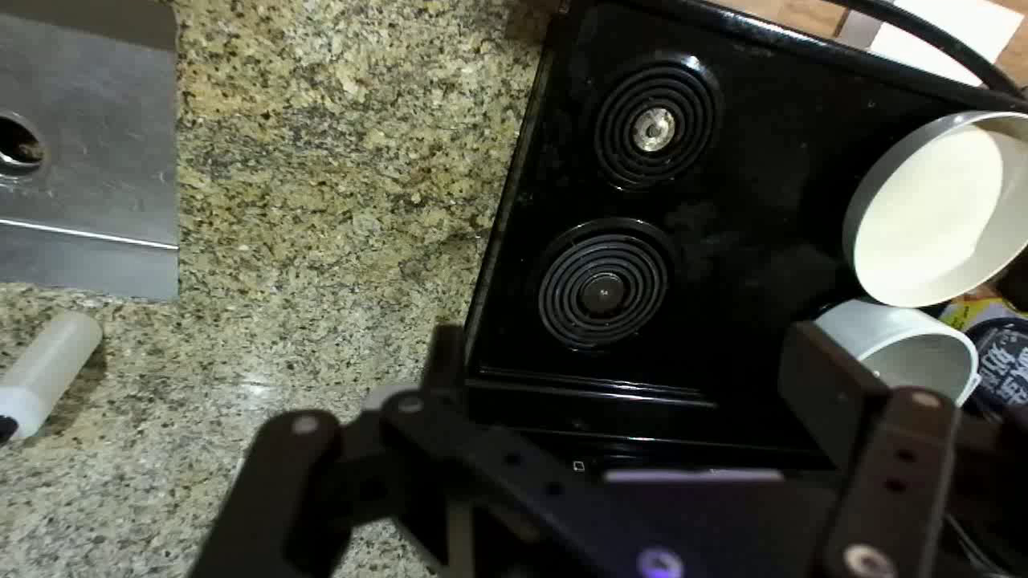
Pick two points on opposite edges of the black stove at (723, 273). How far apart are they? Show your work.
Real size ≈ 59.9 cm
Edges: (665, 463), (797, 32)
Size in the image = √((797 − 665)² + (463 − 32)²) = 451 px
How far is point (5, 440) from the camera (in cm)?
67.1
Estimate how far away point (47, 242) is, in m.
0.870
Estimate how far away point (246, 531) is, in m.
0.082
